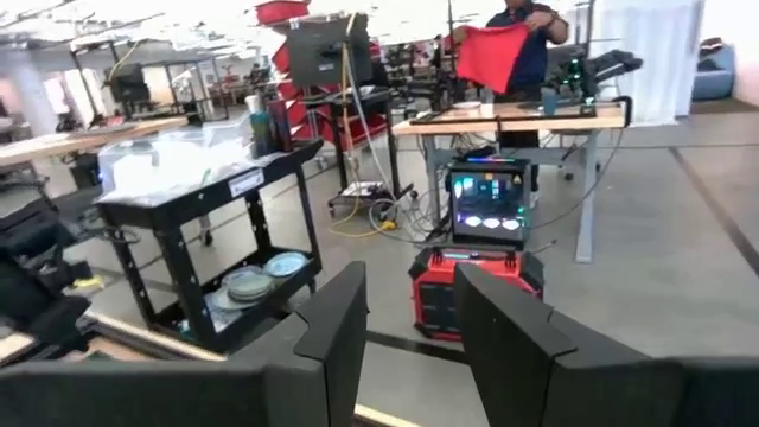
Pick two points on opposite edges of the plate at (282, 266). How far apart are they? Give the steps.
Physical span ≈ 22.0 cm
Opposite edges: (267, 273), (303, 255)
Apparent span = sqrt((303 - 267)^2 + (273 - 255)^2) = 40 px
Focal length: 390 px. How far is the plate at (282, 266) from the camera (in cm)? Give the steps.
Distance from the camera = focal length * physical span / apparent span = 390 * 22.0 / 40 = 214.5 cm
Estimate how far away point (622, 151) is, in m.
4.135
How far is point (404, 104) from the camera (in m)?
3.089
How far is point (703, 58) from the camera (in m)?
5.219
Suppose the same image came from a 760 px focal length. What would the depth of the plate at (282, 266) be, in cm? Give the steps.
Distance from the camera = focal length * physical span / apparent span = 760 * 22.0 / 40 = 418.0 cm
